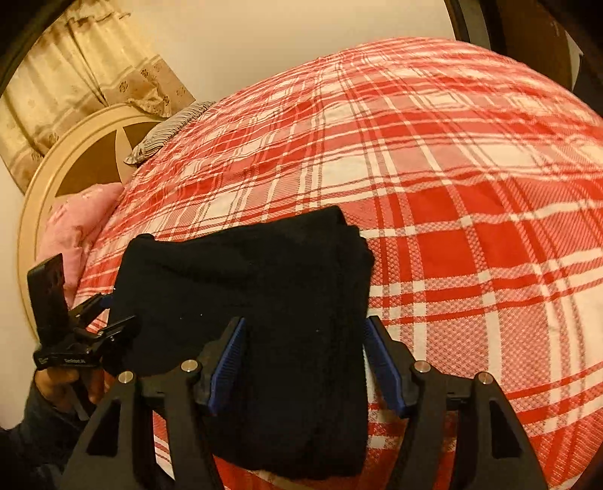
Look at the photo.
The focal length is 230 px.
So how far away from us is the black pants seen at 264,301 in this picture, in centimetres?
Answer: Somewhere near 13.4 centimetres.
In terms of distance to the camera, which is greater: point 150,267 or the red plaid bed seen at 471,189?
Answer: Point 150,267 lies farther out.
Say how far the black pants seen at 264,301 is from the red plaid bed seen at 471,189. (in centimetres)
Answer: Just about 16.4 centimetres.
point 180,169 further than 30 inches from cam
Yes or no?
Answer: no
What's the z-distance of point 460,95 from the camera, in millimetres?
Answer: The camera is 220 millimetres from point 460,95.
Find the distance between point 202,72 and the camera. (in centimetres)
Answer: That's 140.0 centimetres.
